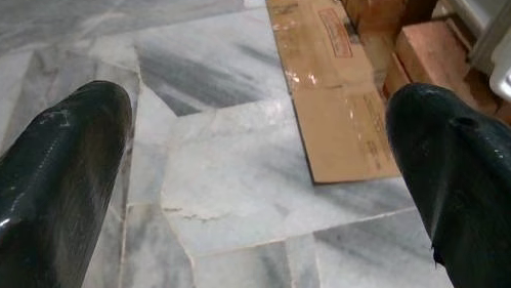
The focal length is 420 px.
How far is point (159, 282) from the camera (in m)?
0.753
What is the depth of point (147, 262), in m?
0.776
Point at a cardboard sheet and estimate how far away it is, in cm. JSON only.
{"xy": [329, 68], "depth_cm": 102.1}
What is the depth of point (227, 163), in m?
0.885
